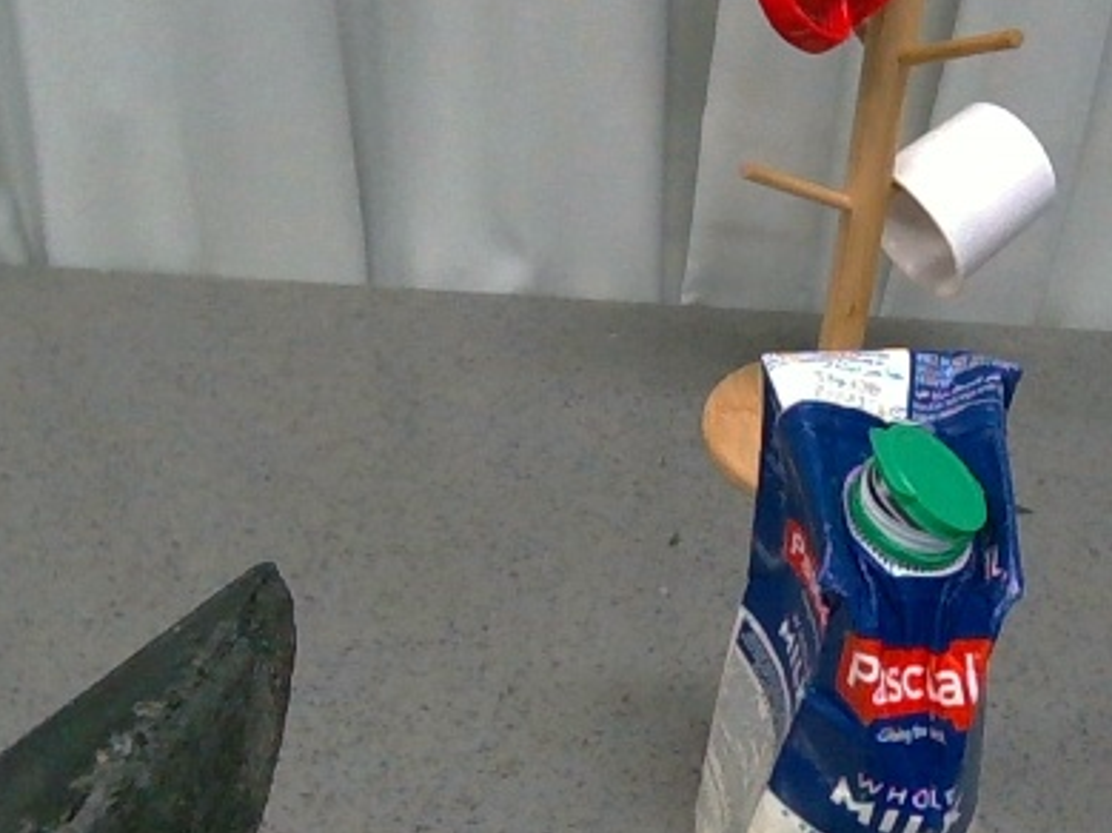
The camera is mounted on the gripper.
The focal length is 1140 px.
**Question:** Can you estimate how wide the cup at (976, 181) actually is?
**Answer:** 6.2 centimetres.

